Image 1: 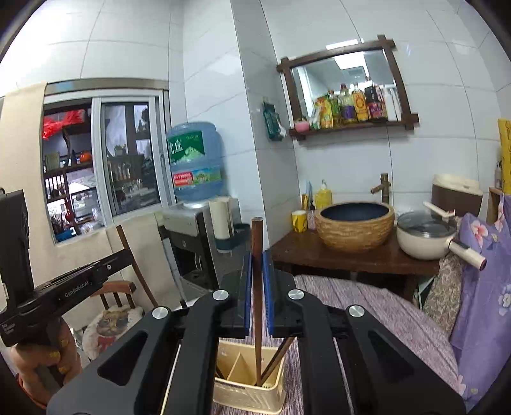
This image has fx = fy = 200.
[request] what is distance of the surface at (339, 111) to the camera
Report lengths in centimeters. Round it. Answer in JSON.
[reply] {"estimate_cm": 90}
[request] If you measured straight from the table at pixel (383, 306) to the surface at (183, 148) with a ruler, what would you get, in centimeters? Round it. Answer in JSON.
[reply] {"estimate_cm": 97}
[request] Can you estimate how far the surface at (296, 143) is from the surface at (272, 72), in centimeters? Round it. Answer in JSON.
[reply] {"estimate_cm": 49}
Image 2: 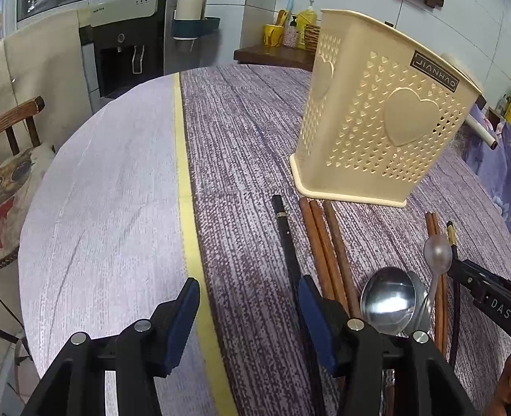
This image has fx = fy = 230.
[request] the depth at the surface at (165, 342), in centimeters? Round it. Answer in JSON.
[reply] {"estimate_cm": 6}
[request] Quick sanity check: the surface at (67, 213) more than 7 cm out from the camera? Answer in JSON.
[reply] {"estimate": true}
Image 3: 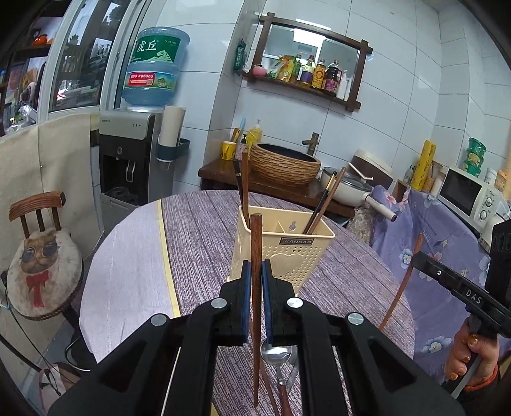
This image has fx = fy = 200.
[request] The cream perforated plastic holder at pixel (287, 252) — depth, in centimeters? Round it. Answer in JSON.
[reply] {"estimate_cm": 28}
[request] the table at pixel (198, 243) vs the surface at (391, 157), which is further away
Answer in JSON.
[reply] {"estimate": "surface at (391, 157)"}
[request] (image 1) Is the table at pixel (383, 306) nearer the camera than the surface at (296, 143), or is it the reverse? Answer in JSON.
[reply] {"estimate": "table at pixel (383, 306)"}
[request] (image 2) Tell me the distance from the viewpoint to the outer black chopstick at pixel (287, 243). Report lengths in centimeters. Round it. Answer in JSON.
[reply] {"estimate_cm": 16}
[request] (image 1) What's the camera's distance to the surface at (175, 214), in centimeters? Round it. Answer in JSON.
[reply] {"estimate_cm": 90}
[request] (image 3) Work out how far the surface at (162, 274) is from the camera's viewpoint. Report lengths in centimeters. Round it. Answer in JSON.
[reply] {"estimate_cm": 32}
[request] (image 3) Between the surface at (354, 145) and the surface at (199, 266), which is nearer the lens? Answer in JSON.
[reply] {"estimate": "surface at (199, 266)"}
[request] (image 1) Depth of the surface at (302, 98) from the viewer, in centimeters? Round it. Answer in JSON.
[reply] {"estimate_cm": 107}
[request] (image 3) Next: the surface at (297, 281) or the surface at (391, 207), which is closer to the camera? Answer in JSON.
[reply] {"estimate": "surface at (297, 281)"}
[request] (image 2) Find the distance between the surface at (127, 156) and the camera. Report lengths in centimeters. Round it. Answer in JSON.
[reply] {"estimate_cm": 21}
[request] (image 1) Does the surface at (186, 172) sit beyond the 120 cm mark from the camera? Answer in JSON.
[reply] {"estimate": false}
